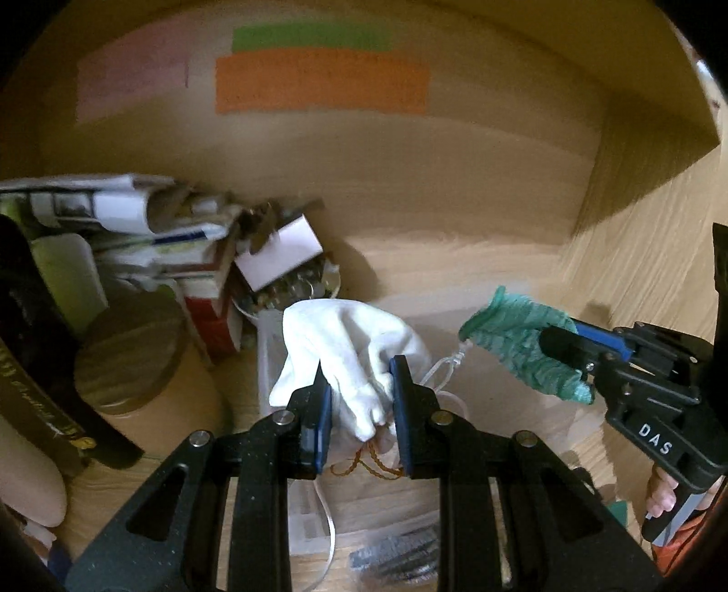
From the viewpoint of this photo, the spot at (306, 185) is 25.8 centimetres away.
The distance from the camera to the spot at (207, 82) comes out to 16.5 centimetres.
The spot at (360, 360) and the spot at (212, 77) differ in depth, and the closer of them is the spot at (360, 360).
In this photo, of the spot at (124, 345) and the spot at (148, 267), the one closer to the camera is the spot at (124, 345).
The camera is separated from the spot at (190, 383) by 13.1 centimetres.
